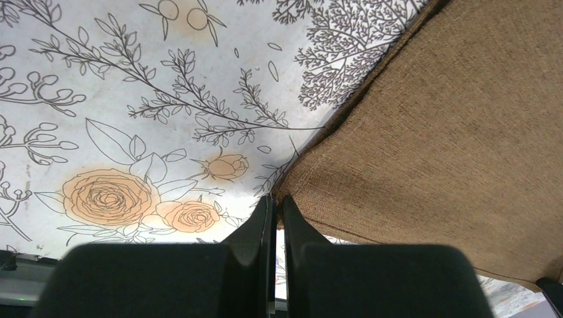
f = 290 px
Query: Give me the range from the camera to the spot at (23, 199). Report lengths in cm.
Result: 12.2
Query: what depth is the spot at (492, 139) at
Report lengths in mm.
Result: 175
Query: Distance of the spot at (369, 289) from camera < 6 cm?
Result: yep
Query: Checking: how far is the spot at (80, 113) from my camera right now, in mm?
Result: 104
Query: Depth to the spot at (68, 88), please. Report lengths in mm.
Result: 97
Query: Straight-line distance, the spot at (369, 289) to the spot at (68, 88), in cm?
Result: 11.4
